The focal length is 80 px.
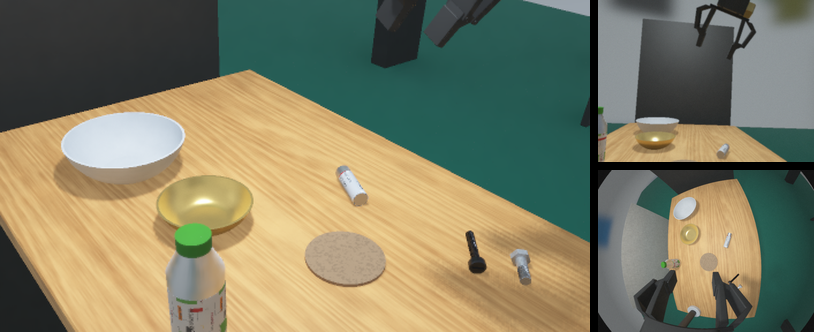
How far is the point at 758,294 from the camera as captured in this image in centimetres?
28.7

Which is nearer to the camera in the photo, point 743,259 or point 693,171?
point 743,259

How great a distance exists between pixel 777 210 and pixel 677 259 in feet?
5.389

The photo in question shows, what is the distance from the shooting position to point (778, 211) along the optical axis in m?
0.785

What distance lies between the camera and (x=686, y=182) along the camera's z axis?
472 millimetres

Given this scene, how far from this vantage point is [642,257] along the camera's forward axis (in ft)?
1.749

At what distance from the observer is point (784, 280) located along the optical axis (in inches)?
28.59

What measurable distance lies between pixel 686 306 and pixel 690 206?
2.146 feet

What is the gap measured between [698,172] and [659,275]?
1.016 meters

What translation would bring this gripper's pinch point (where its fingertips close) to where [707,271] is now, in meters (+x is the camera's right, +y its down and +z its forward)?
(0.028, 0.059, 0.256)

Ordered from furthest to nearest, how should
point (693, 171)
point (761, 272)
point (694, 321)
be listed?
point (694, 321), point (761, 272), point (693, 171)

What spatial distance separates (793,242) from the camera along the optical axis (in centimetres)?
69.0

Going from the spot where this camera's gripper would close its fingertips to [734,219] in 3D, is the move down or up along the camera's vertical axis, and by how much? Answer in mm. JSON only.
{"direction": "up", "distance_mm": 200}

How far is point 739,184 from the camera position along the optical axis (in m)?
0.335

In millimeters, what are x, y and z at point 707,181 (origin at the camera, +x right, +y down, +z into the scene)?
(10, -604, 482)

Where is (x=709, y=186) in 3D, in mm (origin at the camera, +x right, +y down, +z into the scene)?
(22, -440, 401)

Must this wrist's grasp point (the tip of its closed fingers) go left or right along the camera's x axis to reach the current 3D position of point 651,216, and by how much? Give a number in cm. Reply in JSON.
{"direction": "left", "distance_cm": 56.4}

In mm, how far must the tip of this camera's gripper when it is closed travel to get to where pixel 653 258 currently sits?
733

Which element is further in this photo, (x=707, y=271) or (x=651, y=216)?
(x=651, y=216)

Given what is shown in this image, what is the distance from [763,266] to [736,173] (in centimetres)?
198.8

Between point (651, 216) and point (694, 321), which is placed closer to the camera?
point (651, 216)

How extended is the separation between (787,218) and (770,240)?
62.7cm

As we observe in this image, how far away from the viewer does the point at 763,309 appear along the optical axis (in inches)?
31.25

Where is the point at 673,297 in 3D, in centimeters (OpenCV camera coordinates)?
(-72.1, 102.4, 137.2)

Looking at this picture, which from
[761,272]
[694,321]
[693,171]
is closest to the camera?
[693,171]

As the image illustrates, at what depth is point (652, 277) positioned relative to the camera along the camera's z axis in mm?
599

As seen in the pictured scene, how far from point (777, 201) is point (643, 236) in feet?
6.836
